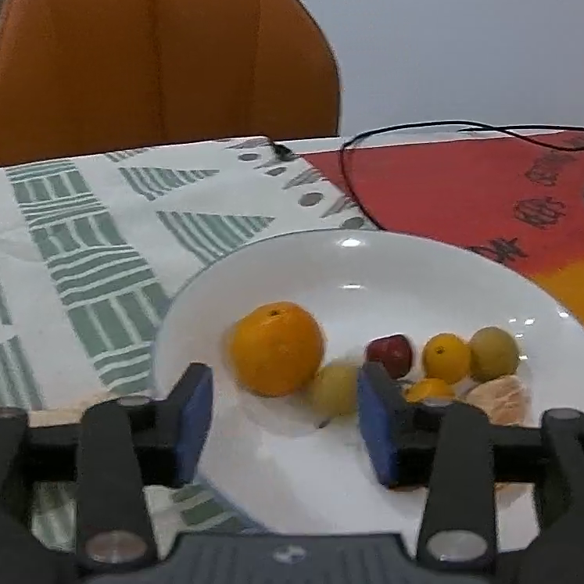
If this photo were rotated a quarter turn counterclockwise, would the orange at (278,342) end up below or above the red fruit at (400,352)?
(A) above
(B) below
(B) below
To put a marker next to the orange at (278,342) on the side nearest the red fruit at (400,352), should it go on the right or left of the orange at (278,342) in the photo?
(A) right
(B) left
(A) right
